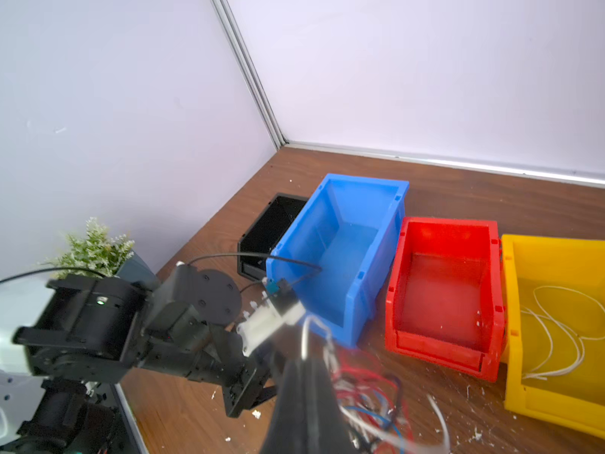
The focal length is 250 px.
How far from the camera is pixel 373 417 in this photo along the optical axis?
323mm

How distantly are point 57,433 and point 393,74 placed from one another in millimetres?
790

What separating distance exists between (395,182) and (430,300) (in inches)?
7.11

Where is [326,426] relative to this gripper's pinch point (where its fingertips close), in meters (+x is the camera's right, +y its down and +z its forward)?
(0.009, -0.004, -0.031)

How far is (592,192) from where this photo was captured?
436 mm

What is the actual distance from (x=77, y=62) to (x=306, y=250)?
0.57 m

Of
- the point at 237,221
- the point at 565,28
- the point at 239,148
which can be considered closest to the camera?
the point at 565,28

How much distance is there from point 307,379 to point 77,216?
2.276ft

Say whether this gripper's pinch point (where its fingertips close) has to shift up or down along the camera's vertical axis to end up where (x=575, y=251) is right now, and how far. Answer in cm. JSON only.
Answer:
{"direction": "up", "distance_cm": 2.5}

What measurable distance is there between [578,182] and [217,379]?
0.64 m

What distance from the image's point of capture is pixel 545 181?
1.568ft

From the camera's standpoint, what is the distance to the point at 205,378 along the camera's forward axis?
28.5 cm

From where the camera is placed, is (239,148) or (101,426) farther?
(239,148)

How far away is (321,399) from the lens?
0.236ft

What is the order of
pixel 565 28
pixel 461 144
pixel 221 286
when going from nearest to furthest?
1. pixel 221 286
2. pixel 565 28
3. pixel 461 144

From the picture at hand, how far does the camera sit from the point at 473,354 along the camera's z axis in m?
0.30

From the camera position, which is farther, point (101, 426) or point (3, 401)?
point (101, 426)

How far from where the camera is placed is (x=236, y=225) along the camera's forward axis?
695 millimetres

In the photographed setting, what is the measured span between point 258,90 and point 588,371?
2.821 feet

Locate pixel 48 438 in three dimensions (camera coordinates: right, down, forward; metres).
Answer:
(-0.346, 0.267, 0.330)

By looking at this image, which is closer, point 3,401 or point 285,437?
point 285,437

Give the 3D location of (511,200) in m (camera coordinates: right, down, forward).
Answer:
(0.376, -0.044, 0.473)

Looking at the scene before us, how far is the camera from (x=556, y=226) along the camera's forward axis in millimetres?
417

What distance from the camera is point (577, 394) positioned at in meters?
0.28

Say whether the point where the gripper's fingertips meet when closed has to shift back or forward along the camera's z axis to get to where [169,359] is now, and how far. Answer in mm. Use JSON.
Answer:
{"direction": "forward", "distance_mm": 152}

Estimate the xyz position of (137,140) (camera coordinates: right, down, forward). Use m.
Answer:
(-0.398, -0.194, 0.597)

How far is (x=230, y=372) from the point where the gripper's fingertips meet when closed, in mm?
240
